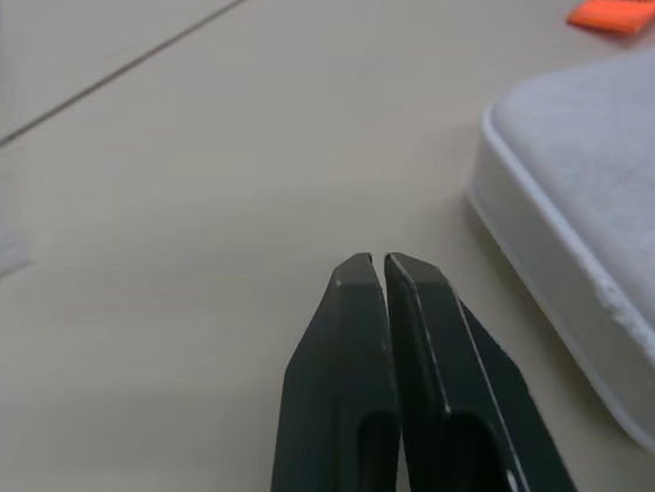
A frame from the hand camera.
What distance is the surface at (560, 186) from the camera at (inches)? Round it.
around 4 inches
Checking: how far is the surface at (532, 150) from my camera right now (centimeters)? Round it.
around 10 centimeters
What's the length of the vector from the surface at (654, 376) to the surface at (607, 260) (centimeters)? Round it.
around 2 centimeters
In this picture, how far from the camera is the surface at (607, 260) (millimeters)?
around 83 millimeters
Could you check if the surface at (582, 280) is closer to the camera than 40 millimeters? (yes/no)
no
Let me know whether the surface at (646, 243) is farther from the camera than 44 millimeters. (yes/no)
yes
